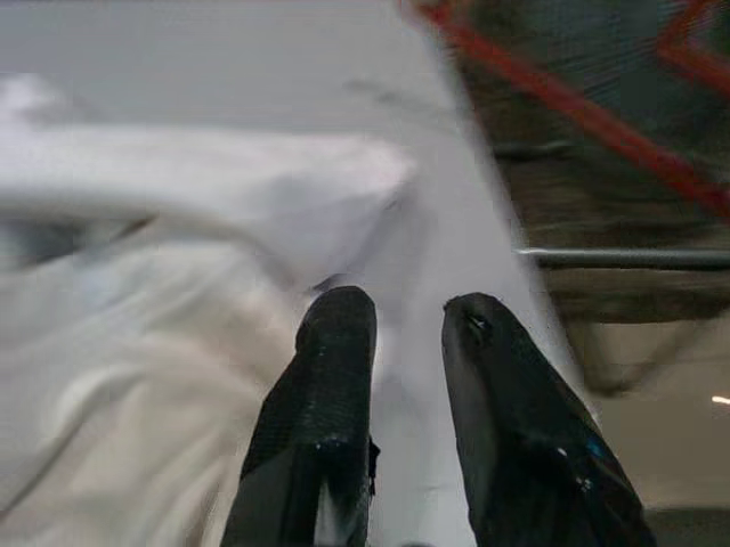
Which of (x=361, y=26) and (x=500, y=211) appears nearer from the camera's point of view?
(x=500, y=211)

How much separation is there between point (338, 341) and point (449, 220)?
0.194 metres

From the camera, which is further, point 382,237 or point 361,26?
point 361,26

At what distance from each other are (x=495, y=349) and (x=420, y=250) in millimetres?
168

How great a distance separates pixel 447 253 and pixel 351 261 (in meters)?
0.052

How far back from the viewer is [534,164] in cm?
84.6

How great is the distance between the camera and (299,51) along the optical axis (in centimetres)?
35.4

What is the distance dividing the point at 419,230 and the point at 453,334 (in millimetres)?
165

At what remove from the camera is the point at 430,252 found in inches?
9.44

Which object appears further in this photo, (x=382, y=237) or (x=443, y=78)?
(x=443, y=78)

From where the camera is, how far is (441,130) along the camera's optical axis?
30.3cm

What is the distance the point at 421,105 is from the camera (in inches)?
12.53

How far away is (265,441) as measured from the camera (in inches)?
2.38

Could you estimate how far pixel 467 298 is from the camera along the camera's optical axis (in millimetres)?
94

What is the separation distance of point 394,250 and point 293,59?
7.77 inches

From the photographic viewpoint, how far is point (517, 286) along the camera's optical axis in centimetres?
23.1

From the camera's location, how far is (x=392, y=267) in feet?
0.757

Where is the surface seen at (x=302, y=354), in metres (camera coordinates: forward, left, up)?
(0.071, 0.009, -0.013)

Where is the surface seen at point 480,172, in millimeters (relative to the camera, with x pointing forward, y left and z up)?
(281, -72, 62)

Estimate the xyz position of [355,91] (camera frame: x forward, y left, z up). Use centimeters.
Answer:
(32.5, 0.6, 13.0)
